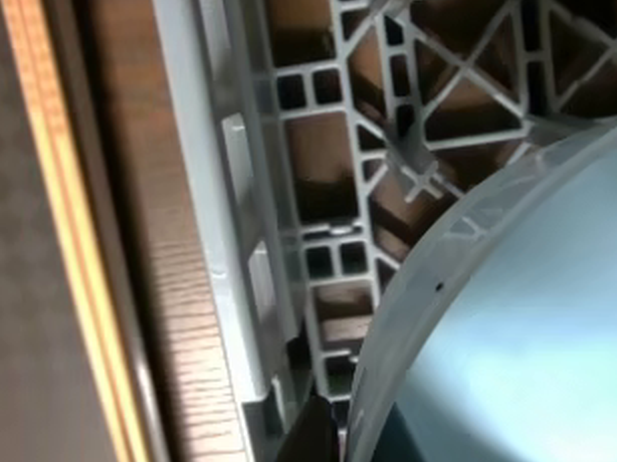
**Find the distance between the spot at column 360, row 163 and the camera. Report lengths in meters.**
I'd say 0.250 m.

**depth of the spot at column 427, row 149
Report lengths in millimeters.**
246 mm or so.

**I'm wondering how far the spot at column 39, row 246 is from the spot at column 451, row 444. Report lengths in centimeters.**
About 21.0 cm apart.

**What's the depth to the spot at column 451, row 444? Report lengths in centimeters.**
It's roughly 13.2 cm from the lens.

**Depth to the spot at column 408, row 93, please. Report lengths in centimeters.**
Depth: 24.4 cm.

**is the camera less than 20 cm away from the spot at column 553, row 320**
Yes.

